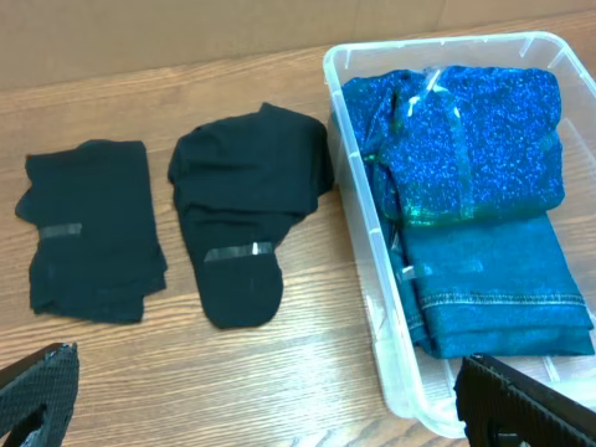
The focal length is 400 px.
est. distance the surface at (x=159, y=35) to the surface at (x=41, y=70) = 0.18 m.
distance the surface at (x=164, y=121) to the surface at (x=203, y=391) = 0.37 m.
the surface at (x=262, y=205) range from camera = 0.47 m.
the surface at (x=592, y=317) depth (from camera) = 0.45 m.
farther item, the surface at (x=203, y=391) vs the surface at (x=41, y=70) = The surface at (x=41, y=70).
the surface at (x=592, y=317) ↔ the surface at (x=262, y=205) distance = 0.38 m.
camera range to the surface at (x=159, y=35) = 0.57 m.
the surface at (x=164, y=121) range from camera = 0.56 m.
